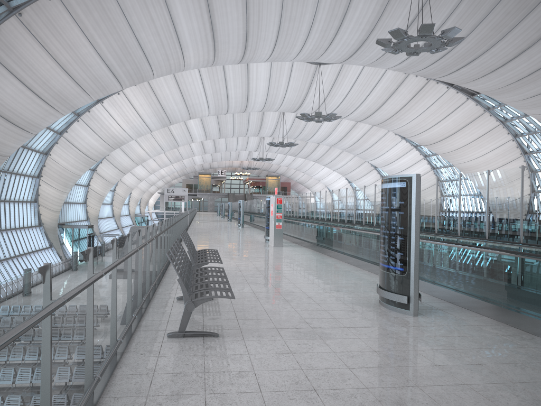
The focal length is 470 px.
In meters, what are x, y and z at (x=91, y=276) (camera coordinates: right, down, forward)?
(-1.29, 0.53, 3.38)

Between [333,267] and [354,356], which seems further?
[333,267]

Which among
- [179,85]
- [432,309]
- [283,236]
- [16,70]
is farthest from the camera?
[179,85]

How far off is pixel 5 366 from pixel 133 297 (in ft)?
13.1

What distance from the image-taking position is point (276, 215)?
55.3ft

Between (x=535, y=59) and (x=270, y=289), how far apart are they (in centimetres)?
2933

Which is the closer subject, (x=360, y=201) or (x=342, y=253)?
(x=342, y=253)

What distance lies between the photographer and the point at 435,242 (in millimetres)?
7793

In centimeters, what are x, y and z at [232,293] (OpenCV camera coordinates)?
(-41, 98, 505)

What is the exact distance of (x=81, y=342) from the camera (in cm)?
325

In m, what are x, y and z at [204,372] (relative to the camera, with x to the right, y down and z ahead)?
(-0.55, 1.42, 3.91)

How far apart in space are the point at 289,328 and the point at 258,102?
141 feet

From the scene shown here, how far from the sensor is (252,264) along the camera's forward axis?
37.9 ft

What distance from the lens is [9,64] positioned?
929 inches

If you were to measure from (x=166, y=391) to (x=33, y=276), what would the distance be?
1.65 metres

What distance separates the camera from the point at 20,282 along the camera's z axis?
2.10m

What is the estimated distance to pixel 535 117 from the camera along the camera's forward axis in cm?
3692

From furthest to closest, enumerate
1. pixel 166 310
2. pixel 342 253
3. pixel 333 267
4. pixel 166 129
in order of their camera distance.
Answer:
pixel 166 129 → pixel 342 253 → pixel 333 267 → pixel 166 310

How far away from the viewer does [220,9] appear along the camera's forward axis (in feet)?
82.9

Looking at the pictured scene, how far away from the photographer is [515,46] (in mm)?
28838

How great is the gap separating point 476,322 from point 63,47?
24505 mm

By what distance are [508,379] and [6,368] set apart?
3737 mm
